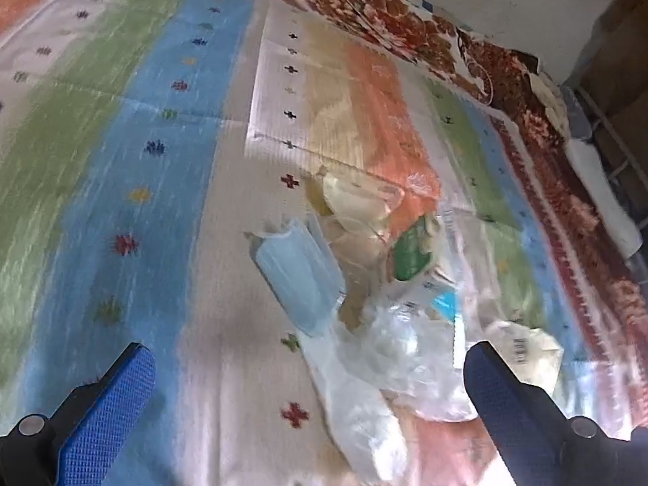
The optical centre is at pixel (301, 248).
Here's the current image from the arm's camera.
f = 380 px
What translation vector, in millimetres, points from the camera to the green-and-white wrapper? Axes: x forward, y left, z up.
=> (312, -86, -5)
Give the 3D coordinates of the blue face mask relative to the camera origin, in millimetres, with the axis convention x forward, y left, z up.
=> (290, 10, -26)
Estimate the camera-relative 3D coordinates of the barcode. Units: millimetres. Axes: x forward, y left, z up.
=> (354, -231, -118)
